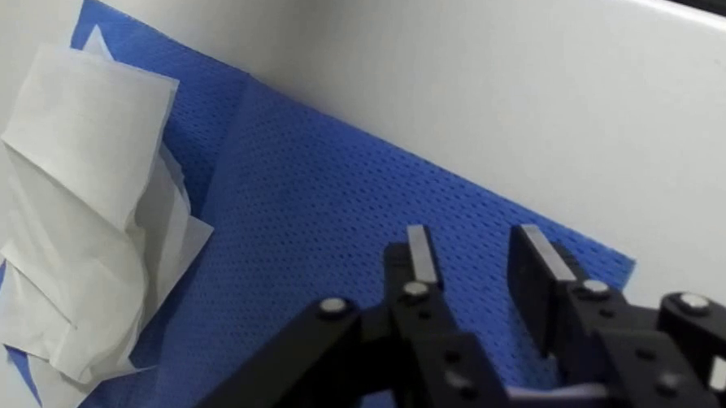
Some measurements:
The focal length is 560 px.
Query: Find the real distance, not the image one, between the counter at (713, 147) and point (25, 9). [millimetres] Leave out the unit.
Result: 485
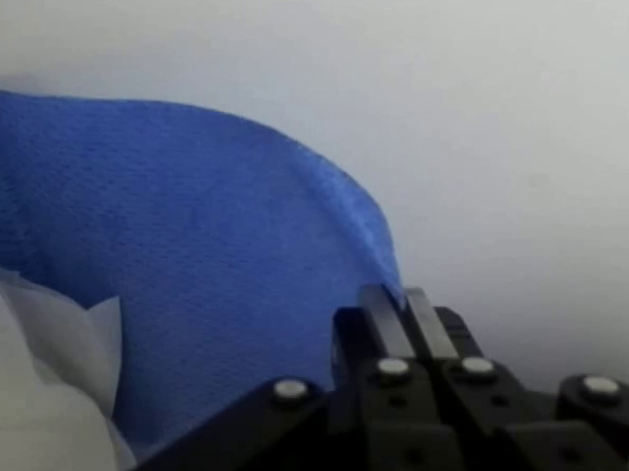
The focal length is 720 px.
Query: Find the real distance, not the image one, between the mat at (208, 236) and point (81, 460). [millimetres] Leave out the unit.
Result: 97
